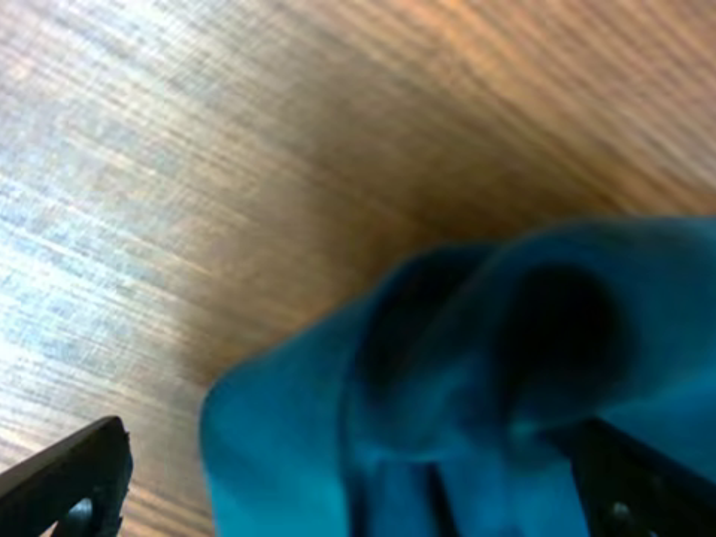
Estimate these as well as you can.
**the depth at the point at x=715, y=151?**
Estimated at 10.8 centimeters.

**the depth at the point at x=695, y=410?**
Estimated at 11.5 centimeters.

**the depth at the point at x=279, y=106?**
Estimated at 9.7 centimeters.

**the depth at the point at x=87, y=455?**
Estimated at 8.0 centimeters.

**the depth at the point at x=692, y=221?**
Estimated at 11.0 centimeters.

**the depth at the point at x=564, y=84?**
Estimated at 10.0 centimeters.

